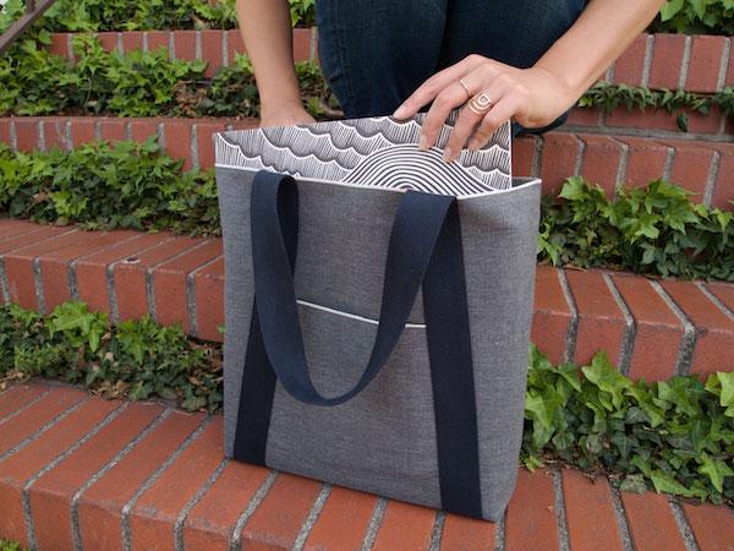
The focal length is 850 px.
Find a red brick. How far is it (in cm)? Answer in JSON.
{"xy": [650, 329], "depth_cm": 100.4}
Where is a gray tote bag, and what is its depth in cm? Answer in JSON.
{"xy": [376, 310], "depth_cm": 88.9}
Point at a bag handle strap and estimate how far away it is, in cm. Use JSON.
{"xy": [280, 278], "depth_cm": 88.4}
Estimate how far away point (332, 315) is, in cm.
91.1
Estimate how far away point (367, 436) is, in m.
0.93
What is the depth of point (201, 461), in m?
1.03
